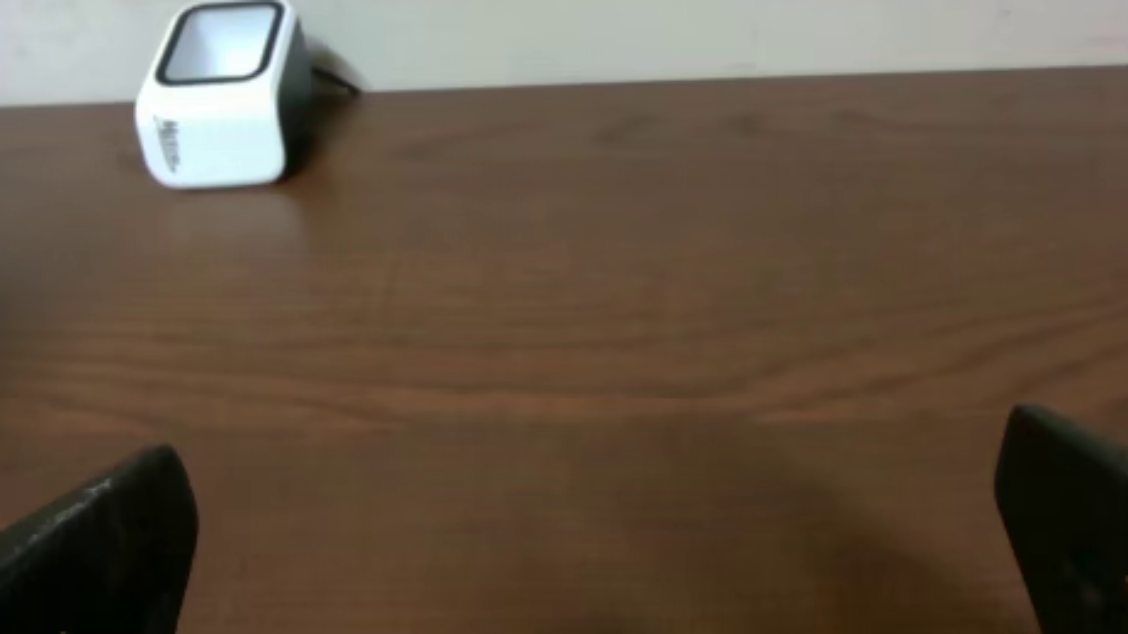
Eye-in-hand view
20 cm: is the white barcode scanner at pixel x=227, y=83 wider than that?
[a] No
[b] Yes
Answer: a
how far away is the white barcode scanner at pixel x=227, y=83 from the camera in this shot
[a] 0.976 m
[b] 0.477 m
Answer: b
